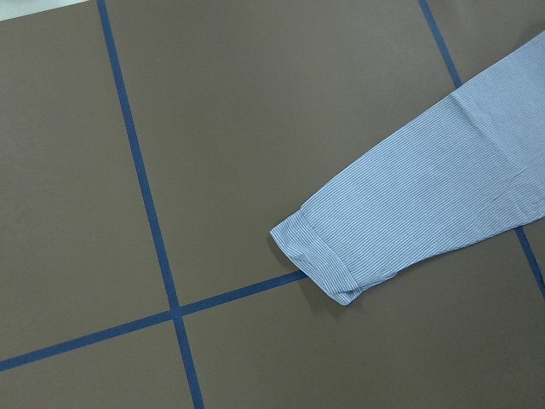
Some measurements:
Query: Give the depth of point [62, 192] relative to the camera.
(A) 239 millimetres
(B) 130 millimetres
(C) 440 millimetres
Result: C
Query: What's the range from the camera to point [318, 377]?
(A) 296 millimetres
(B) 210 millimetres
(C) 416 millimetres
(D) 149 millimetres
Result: C
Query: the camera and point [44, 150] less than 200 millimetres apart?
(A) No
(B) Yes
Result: A
